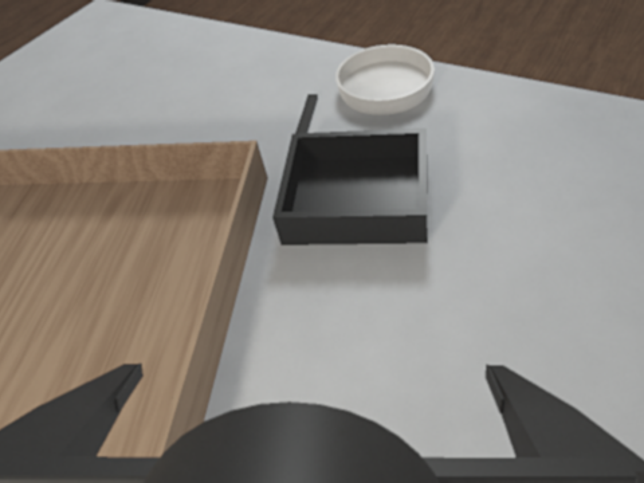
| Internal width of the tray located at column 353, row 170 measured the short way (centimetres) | 7.3 |
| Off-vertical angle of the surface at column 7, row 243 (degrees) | 90 |
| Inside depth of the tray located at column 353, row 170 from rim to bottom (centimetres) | 2.1 |
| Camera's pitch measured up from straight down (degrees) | 42 |
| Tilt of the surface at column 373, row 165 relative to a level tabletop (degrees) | 1 |
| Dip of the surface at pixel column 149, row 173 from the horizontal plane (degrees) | 89 |
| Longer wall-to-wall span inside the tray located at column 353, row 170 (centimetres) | 8.5 |
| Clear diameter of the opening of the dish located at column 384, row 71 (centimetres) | 7.5 |
